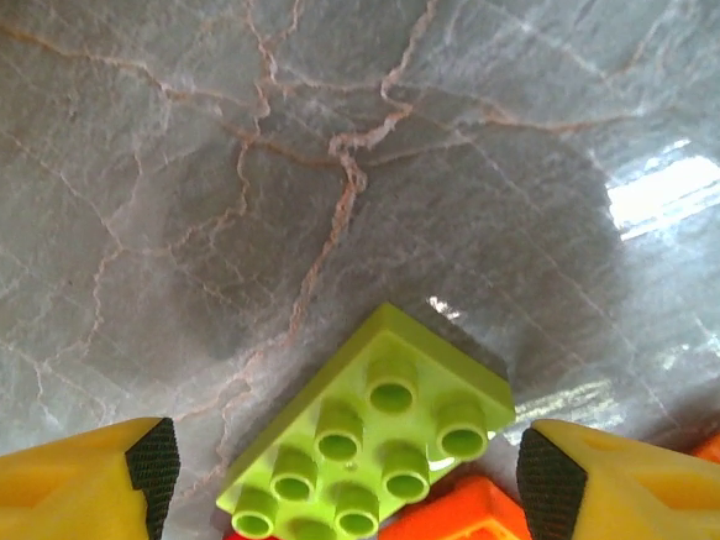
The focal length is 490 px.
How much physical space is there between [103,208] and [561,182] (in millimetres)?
79

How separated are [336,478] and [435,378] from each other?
3.4 cm

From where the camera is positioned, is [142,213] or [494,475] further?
[494,475]

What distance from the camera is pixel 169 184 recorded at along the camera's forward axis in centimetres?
8.2

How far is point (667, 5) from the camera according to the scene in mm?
65

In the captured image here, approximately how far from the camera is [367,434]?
0.312 feet

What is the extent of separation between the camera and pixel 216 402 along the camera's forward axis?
10.7 cm

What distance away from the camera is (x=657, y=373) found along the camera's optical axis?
9.5 centimetres

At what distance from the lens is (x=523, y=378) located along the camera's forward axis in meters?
0.098

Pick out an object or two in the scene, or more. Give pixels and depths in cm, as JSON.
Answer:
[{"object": "lime green lego", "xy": [366, 457], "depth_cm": 9.8}]

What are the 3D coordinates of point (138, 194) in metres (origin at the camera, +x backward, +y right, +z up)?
(-0.084, -0.039, 0.013)

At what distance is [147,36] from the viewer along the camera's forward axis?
0.071 meters

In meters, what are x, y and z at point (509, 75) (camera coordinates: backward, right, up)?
(-0.071, 0.022, 0.028)

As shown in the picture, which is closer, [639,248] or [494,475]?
[639,248]

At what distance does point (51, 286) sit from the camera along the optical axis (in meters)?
0.095

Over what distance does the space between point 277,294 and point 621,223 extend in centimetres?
6.1

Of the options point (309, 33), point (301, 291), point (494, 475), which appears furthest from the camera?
point (494, 475)

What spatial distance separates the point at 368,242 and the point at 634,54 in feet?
0.157
